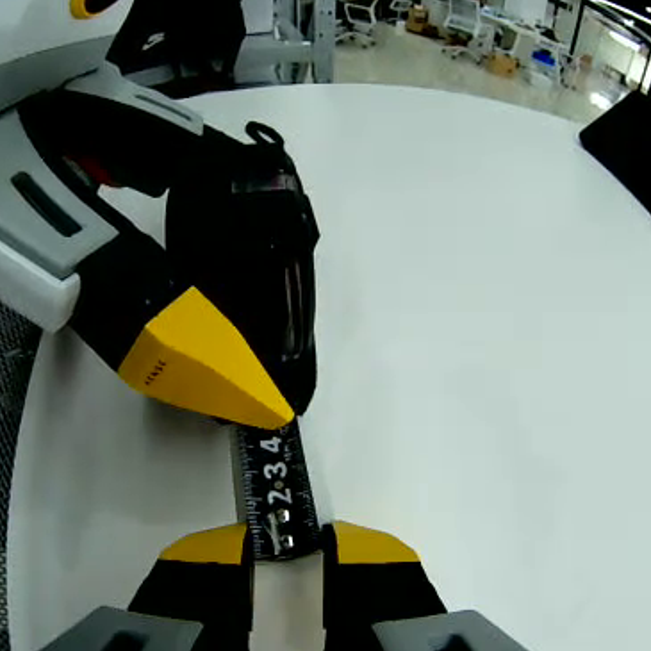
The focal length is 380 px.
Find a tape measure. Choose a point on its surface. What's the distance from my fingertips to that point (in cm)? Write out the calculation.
Where the fingertips would meet: at (300, 509), depth ≈ 12.5 cm
Tape measure: at (282, 521), depth ≈ 10.7 cm
Ahead = object depth − fingertip depth = 10.7 − 12.5 = -1.8 cm
Right of the fingertips ≈ -0.6 cm
Down from the fingertips ≈ -0.4 cm
Straight-line distance = √(ahead² + right² + down²) = √((-1.8)² + (-0.6)² + (-0.4)²) = 1.9 cm
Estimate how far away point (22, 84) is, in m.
0.084
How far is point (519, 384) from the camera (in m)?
0.158
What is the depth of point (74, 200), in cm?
9.3
